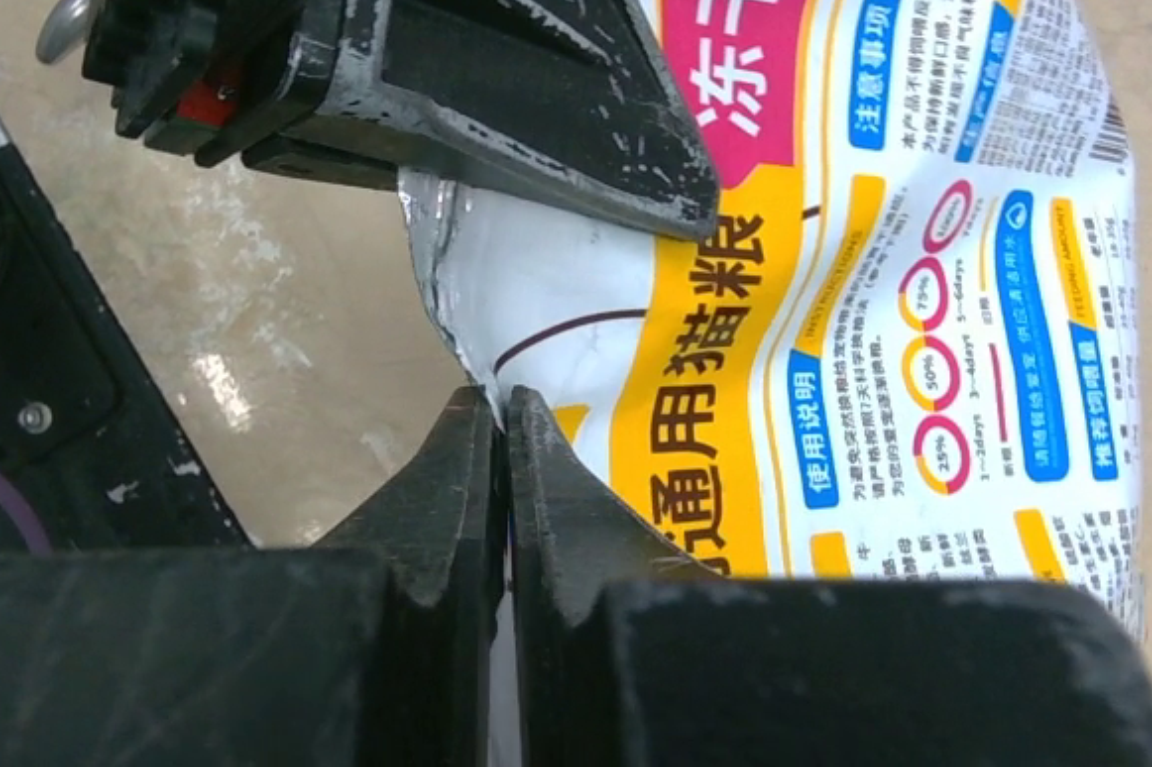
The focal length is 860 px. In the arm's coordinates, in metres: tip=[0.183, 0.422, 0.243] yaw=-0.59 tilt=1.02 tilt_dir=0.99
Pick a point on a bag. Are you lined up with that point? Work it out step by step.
Bag: pixel (881, 213)
Where the gripper would land if lowered straight down: (513, 470)
Gap right in the picture: about 0.076 m
Gap up in the picture: about 0.048 m
Picture right, in the arm's axes = (cos(yaw), sin(yaw)) = (cos(-0.59), sin(-0.59)) = (0.831, -0.556)
Picture up, in the arm's axes = (-sin(yaw), cos(yaw)) = (0.556, 0.831)
Move = gap right * picture right + gap up * picture up = 0.076 * (0.831, -0.556) + 0.048 * (0.556, 0.831) = (0.090, -0.002) m
Target = tip + move = (0.183, 0.422) + (0.090, -0.002) = (0.273, 0.420) m
Length of the move = sqrt(0.090^2 + (-0.002)^2) = 0.090 m
Lined up (within 0.02 m)? 0.090 >= 0.02, so no
